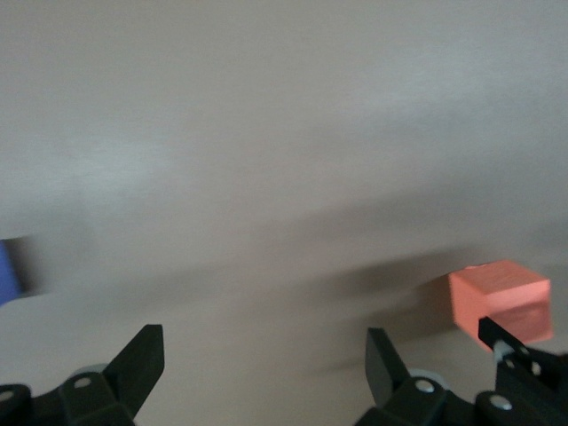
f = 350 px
From the fingertips, the distance to the orange block comes to twenty-five centimetres.
